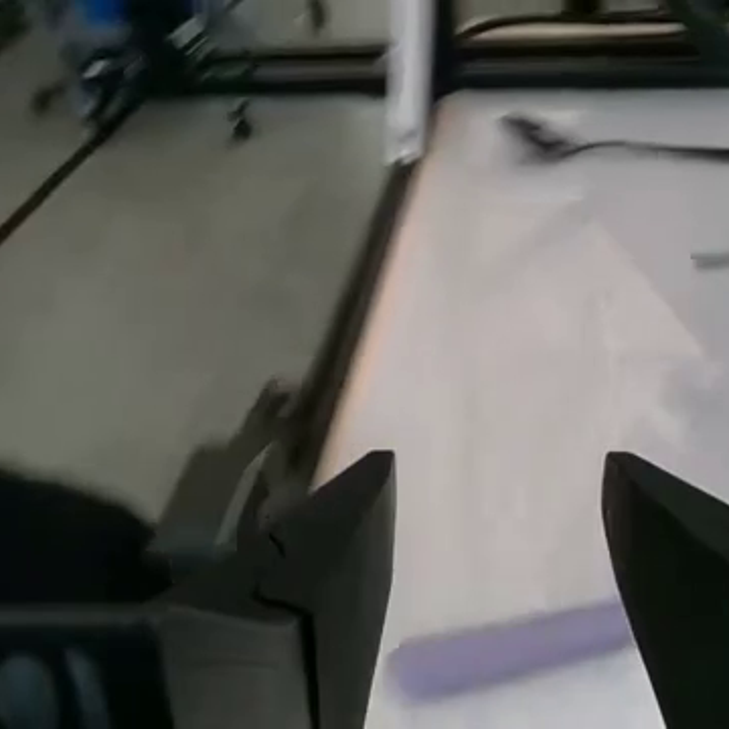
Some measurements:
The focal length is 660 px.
[INFO] sideways alignment to the lilac handle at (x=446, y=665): 9 millimetres to the left
[INFO] tool tip to the lilac handle along axis: 69 millimetres
[INFO] EE-frame vertical error the lilac handle: 109 millimetres down
